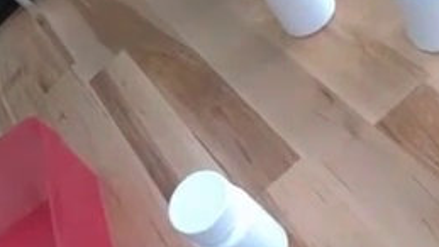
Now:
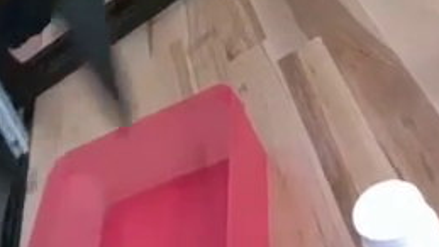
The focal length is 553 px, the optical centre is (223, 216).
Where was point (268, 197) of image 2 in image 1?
[106, 217]
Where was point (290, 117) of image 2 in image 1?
[112, 134]
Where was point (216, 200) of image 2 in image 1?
[57, 234]
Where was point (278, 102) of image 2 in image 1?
[98, 122]
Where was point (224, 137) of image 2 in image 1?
[49, 169]
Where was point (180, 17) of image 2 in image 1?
out of view
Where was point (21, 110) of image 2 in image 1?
out of view
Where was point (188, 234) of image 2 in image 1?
out of view
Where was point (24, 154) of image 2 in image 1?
out of view
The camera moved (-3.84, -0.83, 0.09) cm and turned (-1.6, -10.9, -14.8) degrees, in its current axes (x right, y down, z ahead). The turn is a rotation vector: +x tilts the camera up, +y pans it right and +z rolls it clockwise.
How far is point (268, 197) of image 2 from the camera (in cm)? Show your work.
Match in image 1: (106, 217)
Lens distortion: small
Corrected for the turn = (106, 217) rotated by (1.6, 10.9, 14.8) degrees = (217, 186)
Disparity in x = 217 - 268 = -51 px
Pixels from centre = 217 - 223 = -6 px
Depth = (focal length * move right - pixels from centre * move ahead) / disparity = (553 * (-3.84) - (-6) * 0.09) / (-51) = (-2123.52 - (-0.54)) / (-51) = -2122.98 / (-51) = 41.6 cm
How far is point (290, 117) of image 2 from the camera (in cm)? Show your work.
Match in image 1: (112, 134)
Lens distortion: small
Corrected for the turn = (112, 134) rotated by (1.6, 10.9, 14.8) degrees = (243, 108)
Disparity in x = 243 - 290 = -47 px
Pixels from centre = 243 - 223 = 20 px
Depth = (focal length * move right - pixels from centre * move ahead) / disparity = (553 * (-3.84) - 20 * 0.09) / (-47) = (-2123.52 - 1.8) / (-47) = -2125.32 / (-47) = 45.2 cm
